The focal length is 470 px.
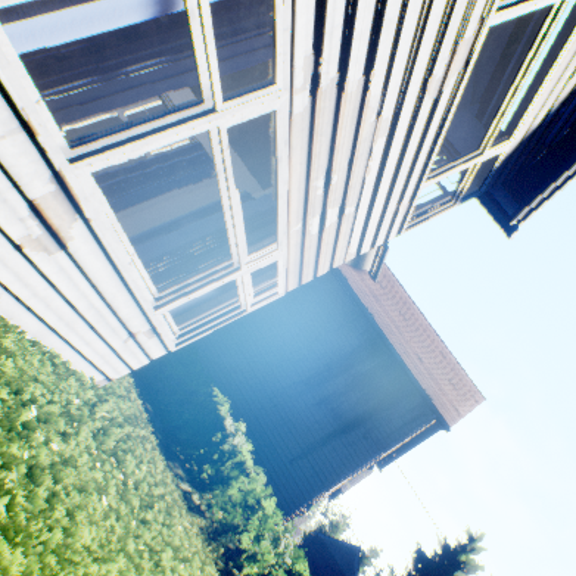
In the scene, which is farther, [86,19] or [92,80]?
[92,80]

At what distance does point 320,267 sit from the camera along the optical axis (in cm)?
629

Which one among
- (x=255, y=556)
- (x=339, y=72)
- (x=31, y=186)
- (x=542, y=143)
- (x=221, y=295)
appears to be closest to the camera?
(x=31, y=186)

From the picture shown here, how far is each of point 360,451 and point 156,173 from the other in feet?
33.0

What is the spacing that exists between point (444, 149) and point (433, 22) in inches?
157

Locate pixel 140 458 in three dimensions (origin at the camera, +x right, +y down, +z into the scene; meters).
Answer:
(-1.67, 2.00, 5.51)

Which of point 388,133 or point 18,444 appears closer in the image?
point 18,444

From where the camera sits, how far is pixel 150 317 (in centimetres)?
510

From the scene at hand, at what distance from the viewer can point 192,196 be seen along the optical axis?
7.48 metres

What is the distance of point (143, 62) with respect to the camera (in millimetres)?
3383

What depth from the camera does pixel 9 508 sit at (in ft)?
8.63

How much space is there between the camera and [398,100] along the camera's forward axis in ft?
14.3

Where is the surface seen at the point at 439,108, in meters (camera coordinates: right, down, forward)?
(1.53, -1.74, 4.78)

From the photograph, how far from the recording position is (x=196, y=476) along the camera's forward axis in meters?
9.69

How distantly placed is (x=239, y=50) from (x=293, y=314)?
12538 mm

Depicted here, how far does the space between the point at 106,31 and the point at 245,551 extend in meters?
9.93

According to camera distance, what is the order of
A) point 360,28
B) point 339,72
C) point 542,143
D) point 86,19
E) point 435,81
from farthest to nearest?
point 542,143 → point 435,81 → point 339,72 → point 360,28 → point 86,19

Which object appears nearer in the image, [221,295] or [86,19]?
[86,19]

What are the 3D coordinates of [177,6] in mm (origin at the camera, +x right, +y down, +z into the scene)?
(-569, -1506, 2938)

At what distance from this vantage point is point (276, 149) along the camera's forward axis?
160 inches

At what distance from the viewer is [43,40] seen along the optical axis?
2.75m

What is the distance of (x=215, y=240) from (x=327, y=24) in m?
2.58

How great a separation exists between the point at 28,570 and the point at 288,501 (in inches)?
462
